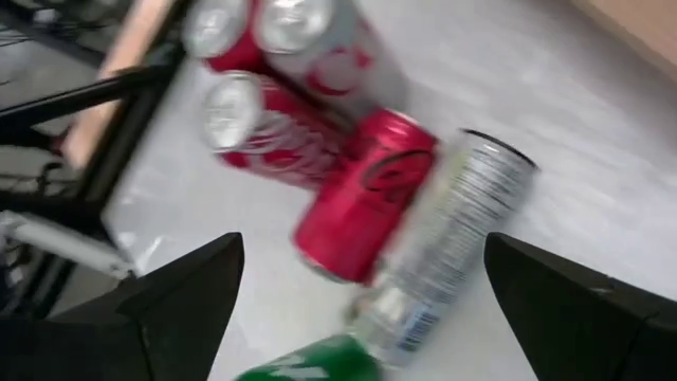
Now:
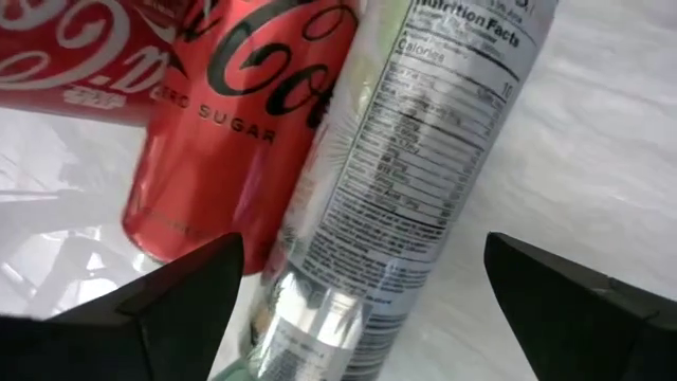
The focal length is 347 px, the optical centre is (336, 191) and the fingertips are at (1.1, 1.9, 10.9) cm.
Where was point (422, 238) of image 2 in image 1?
[453, 277]
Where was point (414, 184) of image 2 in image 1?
[452, 250]
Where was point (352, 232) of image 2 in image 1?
[418, 267]
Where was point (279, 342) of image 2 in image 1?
[371, 318]
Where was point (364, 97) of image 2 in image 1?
[434, 205]
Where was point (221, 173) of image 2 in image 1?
[355, 225]
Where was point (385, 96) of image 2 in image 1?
[444, 207]
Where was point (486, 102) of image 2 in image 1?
[491, 217]
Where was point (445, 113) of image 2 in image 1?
[472, 220]
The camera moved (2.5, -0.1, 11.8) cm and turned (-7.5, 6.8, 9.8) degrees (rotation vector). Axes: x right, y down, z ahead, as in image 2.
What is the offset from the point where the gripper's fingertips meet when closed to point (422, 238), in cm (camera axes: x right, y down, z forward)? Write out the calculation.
Same point in image 1: (453, 277)
Lens distortion: small
With the camera's turn undone = (453, 277) rotated by (7.5, -6.8, -9.8) degrees = (415, 212)
Shift in y = 212 - 238 = -26 px
Pixels from centre = 212 - 191 = 21 px
Depth = (focal length * move down - pixels from centre * move ahead) / shift = (347 * (-0.1) - 21 * 11.8) / (-26) = (-34.7 - 247.8) / (-26) = -282.5 / (-26) = 10.9 cm
Right of the camera = (x - centre x) * depth / focal length = (422 - 336) * 10.9 / 347 = 2.7 cm
Down from the camera = (y - centre y) * depth / focal length = (238 - 191) * 10.9 / 347 = 1.5 cm
From the fingertips = (right, down, depth) - fingertips = (2.7, 1.5, 10.9) - (1.1, 1.9, 10.9) = (1.6, -0.4, 0.0) cm
Is that point where the fingertips would close? yes
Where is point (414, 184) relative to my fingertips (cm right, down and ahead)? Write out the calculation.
Same point in image 1: (452, 250)
Lens distortion: small
With the camera's turn undone = (452, 250) rotated by (7.5, -6.8, -9.8) degrees = (411, 187)
Shift in x = 411 - 414 = -3 px, too small to triangulate
Estimated depth: about 10.0 cm
Right of the camera = (x - centre x) * depth / focal length = (414 - 336) * 10.0 / 347 = 2.2 cm
Down from the camera = (y - centre y) * depth / focal length = (184 - 191) * 10.0 / 347 = -0.2 cm
From the fingertips = (right, down, depth) - fingertips = (2.2, -0.2, 10.0) - (1.1, 1.9, 10.9) = (1.1, -2.1, -0.9) cm
Is that point where the fingertips would close? no
